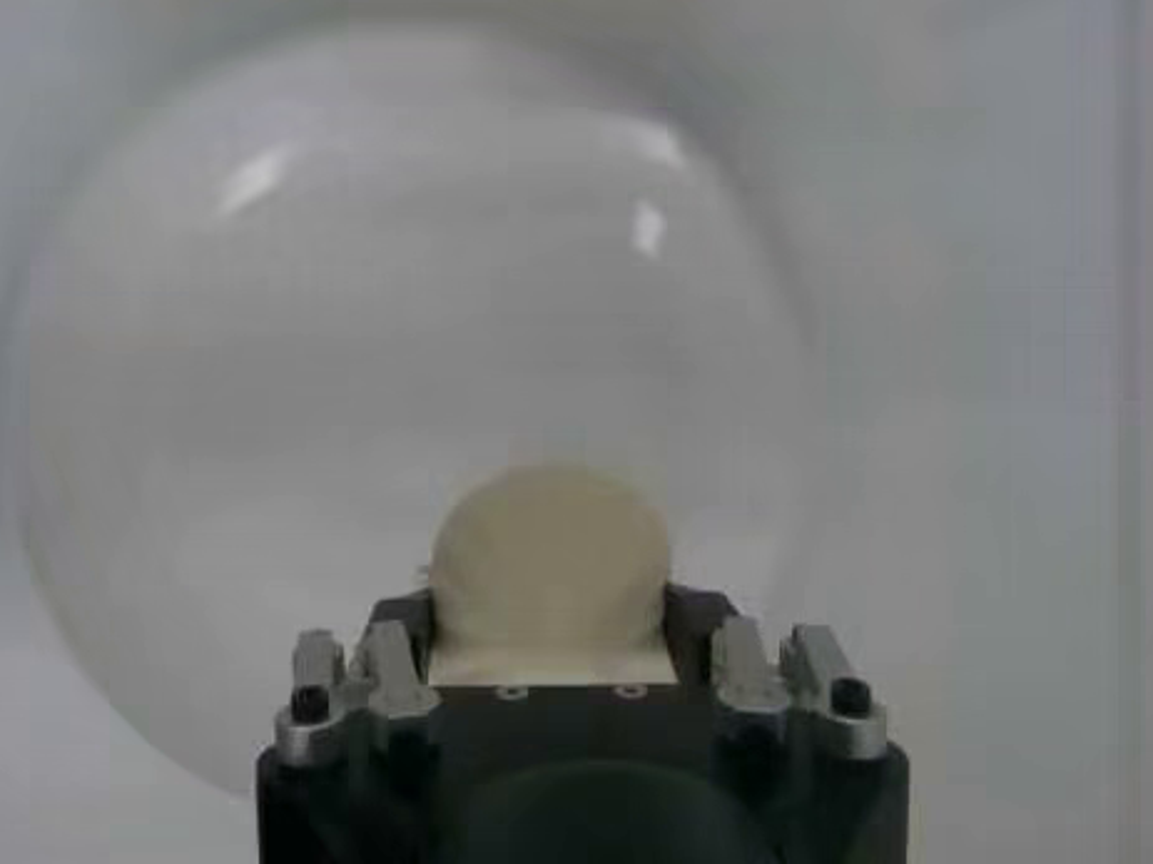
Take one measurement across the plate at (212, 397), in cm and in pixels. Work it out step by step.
Actual size ~ 30.4 cm
Opposite edges: (32, 494), (757, 251)
Size in pixels = sqrt((757 - 32)**2 + (494 - 251)**2) = 765 px
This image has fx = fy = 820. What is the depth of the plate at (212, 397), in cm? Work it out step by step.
Distance = focal length * actual size / size in pixels = 820 * 30.4 / 765 = 32.6 cm
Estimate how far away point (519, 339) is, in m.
0.345
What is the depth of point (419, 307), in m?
0.336
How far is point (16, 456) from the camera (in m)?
0.300
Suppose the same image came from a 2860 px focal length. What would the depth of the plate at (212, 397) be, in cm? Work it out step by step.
Distance = focal length * actual size / size in pixels = 2860 * 30.4 / 765 = 113.7 cm
